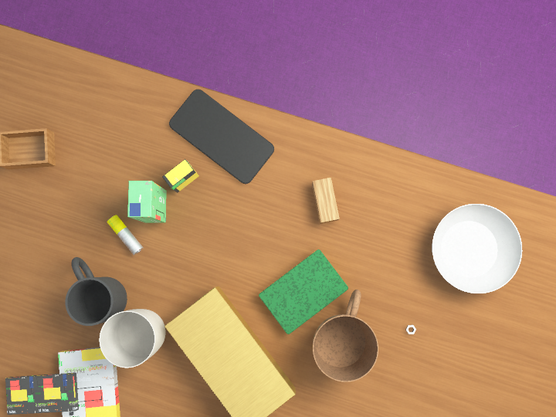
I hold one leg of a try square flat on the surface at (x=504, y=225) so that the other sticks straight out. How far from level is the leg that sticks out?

Approx. 25 deg

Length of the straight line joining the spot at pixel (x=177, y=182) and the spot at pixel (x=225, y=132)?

Approx. 12.0 centimetres

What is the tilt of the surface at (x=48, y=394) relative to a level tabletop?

Approx. 13 deg

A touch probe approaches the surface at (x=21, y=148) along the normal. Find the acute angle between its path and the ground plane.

Approx. 90 deg

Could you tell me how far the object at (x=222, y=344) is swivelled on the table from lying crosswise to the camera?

Approx. 52 deg

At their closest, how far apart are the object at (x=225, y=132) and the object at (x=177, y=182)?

Approx. 2.6 centimetres

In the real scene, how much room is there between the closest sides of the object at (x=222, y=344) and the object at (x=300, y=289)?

Approx. 3.9 centimetres

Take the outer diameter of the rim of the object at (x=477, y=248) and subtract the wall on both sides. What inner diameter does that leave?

Approx. 12.8 centimetres

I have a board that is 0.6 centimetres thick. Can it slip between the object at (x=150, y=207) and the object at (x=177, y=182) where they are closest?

Yes

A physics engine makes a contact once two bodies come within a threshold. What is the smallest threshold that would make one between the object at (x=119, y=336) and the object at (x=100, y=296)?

Approx. 0.5 centimetres

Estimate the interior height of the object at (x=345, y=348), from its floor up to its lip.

Approx. 8.7 centimetres

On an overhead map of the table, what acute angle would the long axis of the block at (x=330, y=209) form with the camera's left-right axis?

Approx. 79 deg

